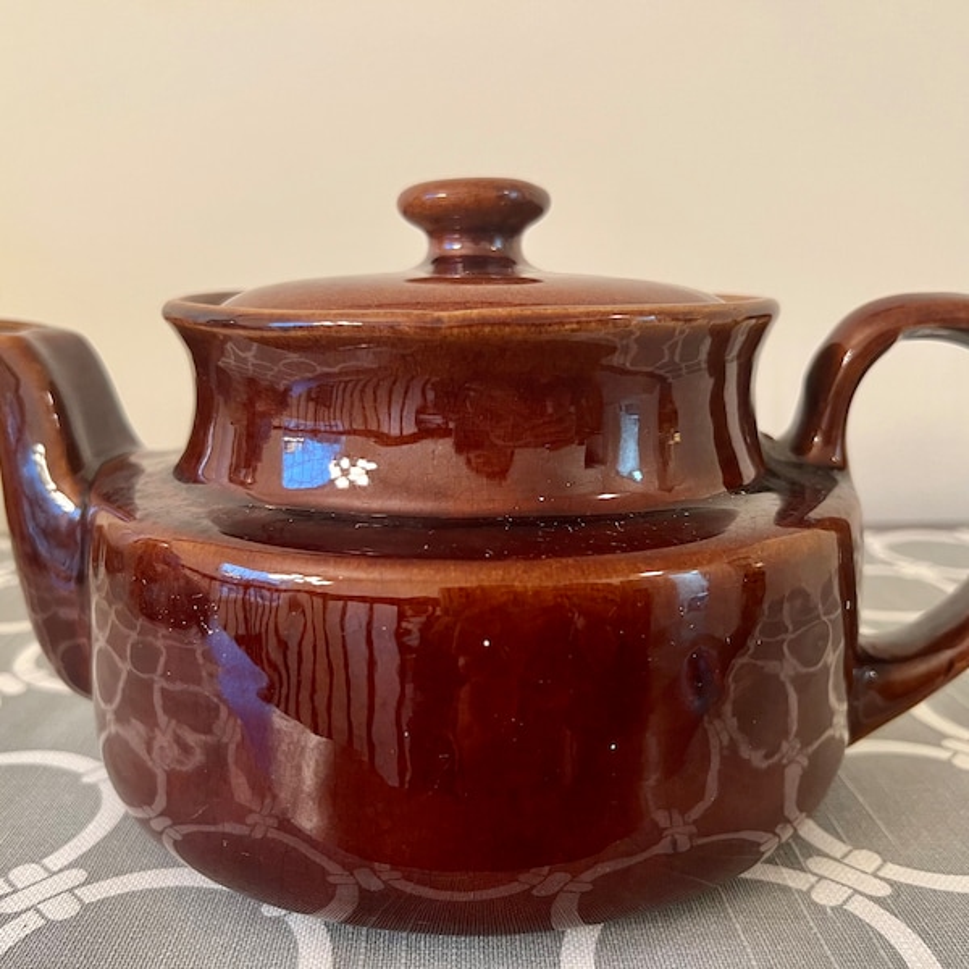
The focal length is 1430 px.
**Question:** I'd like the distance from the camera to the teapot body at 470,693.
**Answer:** 23.9 centimeters

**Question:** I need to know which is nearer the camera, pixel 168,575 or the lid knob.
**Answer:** Pixel 168,575

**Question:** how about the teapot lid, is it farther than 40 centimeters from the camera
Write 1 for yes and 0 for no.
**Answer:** 0

